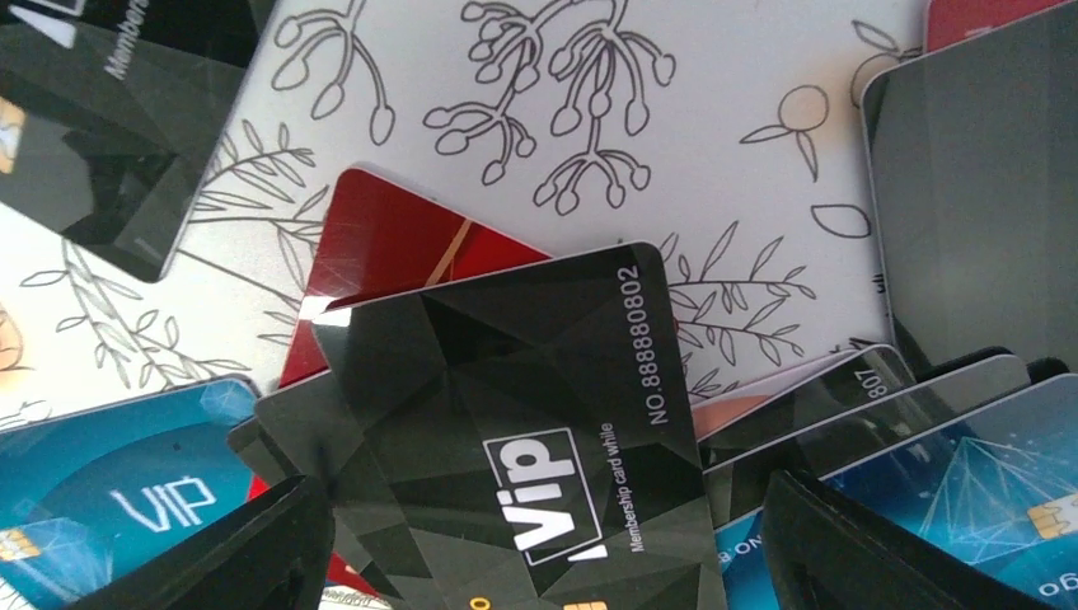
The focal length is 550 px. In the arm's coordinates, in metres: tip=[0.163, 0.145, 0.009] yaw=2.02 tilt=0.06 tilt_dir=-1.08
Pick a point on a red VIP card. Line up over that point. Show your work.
Red VIP card: at (398, 247)
Where the gripper would land: (552, 503)
Offset right in the image ≈ -0.021 m
Offset up in the image ≈ 0.046 m
Image right, in the arm's axes = (cos(yaw), sin(yaw)) = (cos(2.02), sin(2.02)) = (-0.434, 0.901)
Image up, in the arm's axes = (-sin(yaw), cos(yaw)) = (-0.901, -0.434)
Move = offset right × image right + offset up × image up = -0.021 × (-0.434, 0.901) + 0.046 × (-0.901, -0.434) = (-0.032, -0.039) m
Target = tip + move = (0.163, 0.145) + (-0.032, -0.039) = (0.131, 0.106) m
Length of the move = √((-0.032)² + (-0.039)²) = 0.050 m
Lined up before moving (within 0.02 m)? 0.050 ≥ 0.02, so no
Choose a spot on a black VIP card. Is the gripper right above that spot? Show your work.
Black VIP card: at (506, 371)
Where the gripper would land: (552, 503)
Offset right in the image ≈ -0.006 m
Offset up in the image ≈ 0.027 m
Image right, in the arm's axes = (cos(yaw), sin(yaw)) = (cos(2.02), sin(2.02)) = (-0.434, 0.901)
Image up, in the arm's axes = (-sin(yaw), cos(yaw)) = (-0.901, -0.434)
Move = offset right × image right + offset up × image up = -0.006 × (-0.434, 0.901) + 0.027 × (-0.901, -0.434) = (-0.022, -0.017) m
Target = tip + move = (0.163, 0.145) + (-0.022, -0.017) = (0.141, 0.128) m
Length of the move = √((-0.022)² + (-0.017)²) = 0.028 m
Lined up (within 0.02 m)? 0.028 ≥ 0.02, so no
